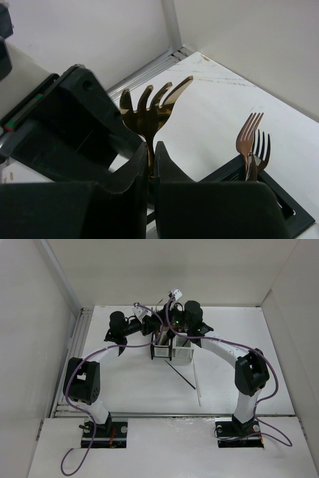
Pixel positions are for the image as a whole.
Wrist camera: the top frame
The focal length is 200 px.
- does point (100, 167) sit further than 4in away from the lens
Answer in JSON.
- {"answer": true}
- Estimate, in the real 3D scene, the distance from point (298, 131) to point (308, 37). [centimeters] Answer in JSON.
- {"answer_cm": 18.6}
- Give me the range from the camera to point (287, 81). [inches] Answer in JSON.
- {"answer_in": 16.7}
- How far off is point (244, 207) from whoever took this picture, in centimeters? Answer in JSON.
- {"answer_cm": 3.1}
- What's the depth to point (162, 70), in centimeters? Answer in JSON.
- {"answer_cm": 66.5}
